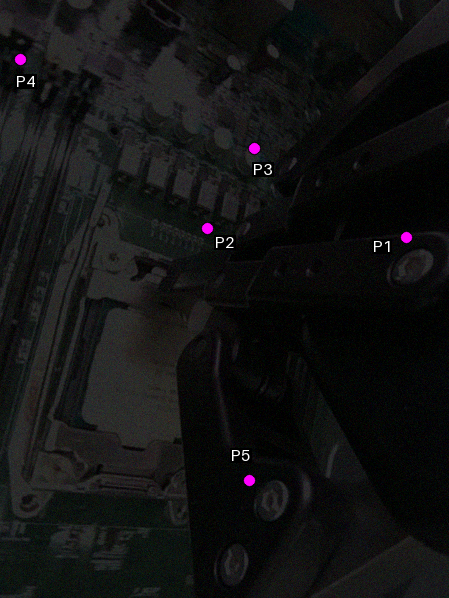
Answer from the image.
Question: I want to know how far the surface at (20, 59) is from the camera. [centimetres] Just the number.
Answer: 13.3

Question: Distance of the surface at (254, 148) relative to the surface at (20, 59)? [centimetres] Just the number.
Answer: 8.6

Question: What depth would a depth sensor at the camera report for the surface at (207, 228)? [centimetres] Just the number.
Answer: 17.8

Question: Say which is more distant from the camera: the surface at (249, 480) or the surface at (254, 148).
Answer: surface at (254, 148)

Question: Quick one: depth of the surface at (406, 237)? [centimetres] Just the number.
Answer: 6.8

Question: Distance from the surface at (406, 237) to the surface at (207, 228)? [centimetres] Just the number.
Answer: 11.7

